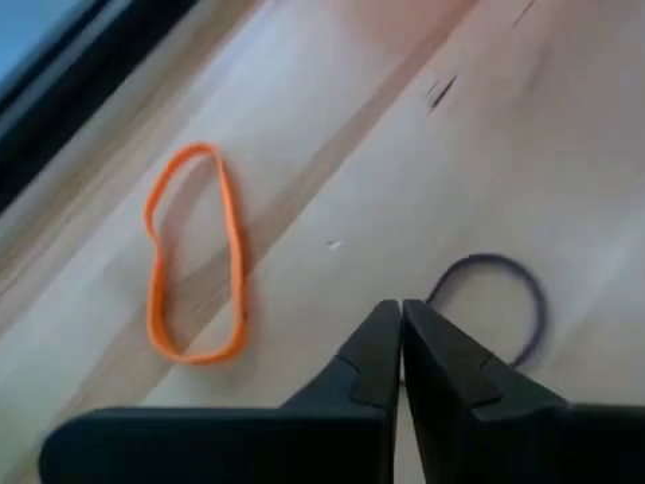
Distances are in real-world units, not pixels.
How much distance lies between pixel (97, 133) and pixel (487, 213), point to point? 147 mm
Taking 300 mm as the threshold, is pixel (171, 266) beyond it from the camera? No
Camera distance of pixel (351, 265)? 137 mm
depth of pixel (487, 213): 130 mm
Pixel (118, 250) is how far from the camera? 159 mm
